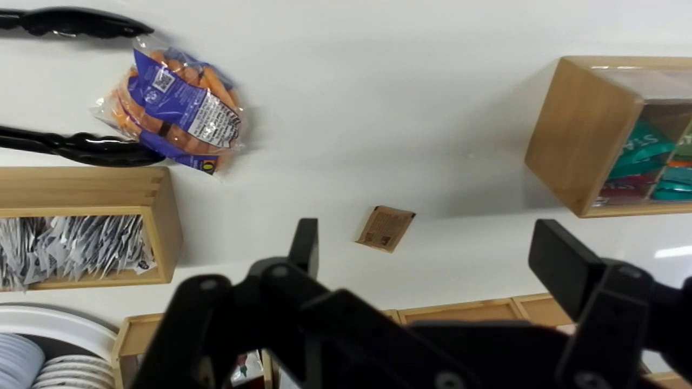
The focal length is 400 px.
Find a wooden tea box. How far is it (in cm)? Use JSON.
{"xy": [583, 135], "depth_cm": 33.4}
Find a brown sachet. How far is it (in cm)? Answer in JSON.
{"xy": [385, 229], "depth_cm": 44.2}
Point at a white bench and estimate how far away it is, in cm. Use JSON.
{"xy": [346, 69], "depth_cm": 33.1}
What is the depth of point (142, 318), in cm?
46.3
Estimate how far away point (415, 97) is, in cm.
35.5
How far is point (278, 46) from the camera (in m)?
0.312
